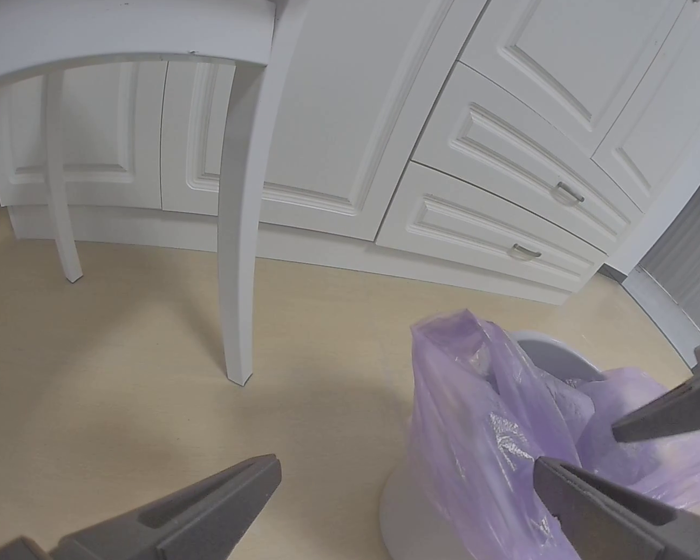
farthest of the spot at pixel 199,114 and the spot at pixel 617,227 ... The spot at pixel 617,227.
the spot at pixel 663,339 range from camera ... 1.194 m.
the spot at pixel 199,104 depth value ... 0.373 m.
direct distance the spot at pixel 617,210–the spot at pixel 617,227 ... 0.077 m.
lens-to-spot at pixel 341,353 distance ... 0.443 m.
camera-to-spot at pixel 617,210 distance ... 0.573 m.
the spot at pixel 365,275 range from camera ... 0.632 m.
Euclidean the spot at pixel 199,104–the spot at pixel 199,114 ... 0.014 m.
